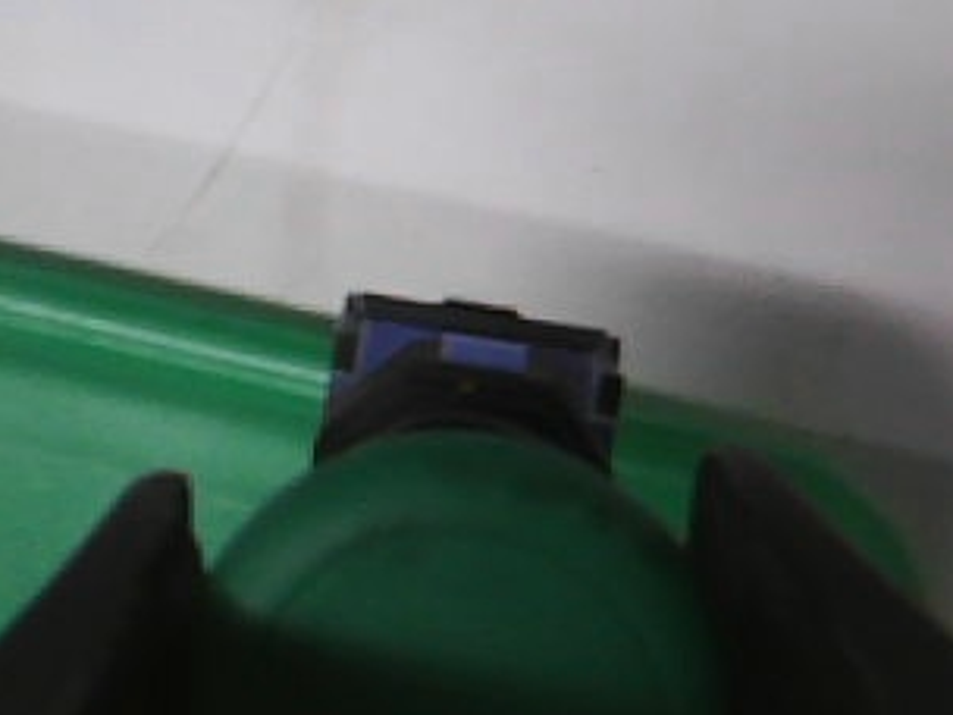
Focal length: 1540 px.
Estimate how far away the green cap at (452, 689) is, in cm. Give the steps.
Actual span ≈ 3.2 cm
Endpoints: (192, 689), (719, 689)
Span in pixels = 719 − 192 = 527 px
Distance from the camera = focal length × actual span / span in pixels = 1540 × 3.2 / 527 = 9.4 cm
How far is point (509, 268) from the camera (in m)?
0.266
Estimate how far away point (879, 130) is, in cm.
26.0
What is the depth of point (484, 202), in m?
0.267
